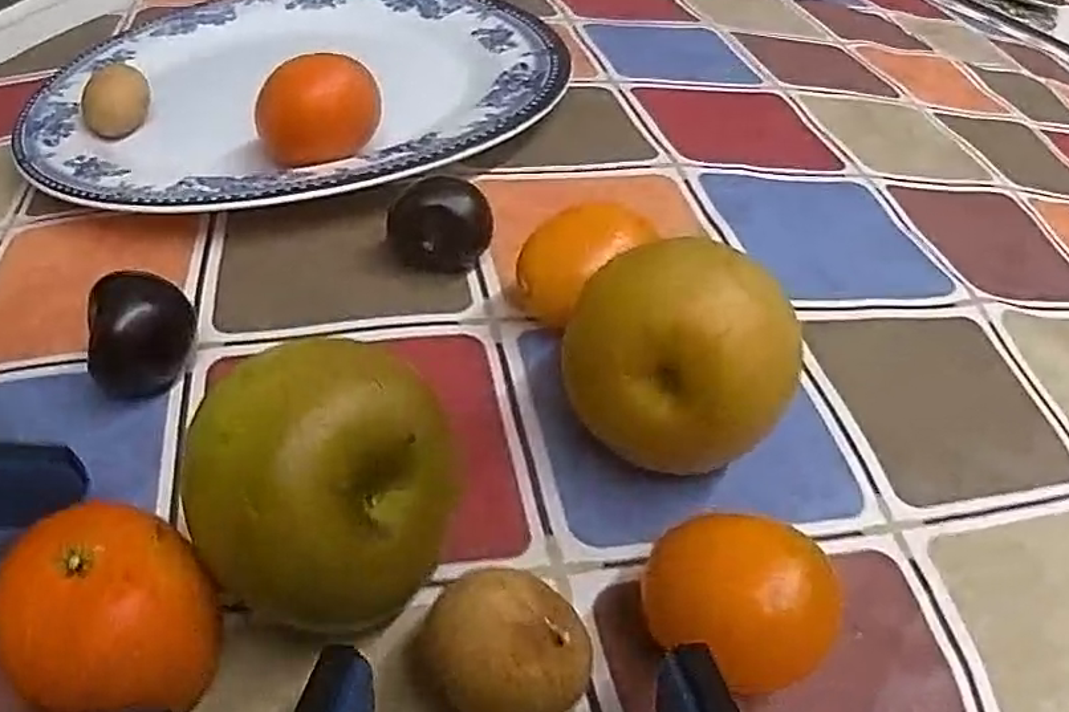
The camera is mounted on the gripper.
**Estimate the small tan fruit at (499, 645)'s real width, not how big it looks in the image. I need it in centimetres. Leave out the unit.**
2.7

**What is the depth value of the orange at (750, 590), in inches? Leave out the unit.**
5.0

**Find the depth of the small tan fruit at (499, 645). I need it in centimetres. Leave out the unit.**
12.2

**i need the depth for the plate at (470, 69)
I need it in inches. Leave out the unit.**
11.7

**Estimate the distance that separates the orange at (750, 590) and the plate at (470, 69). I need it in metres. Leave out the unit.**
0.249

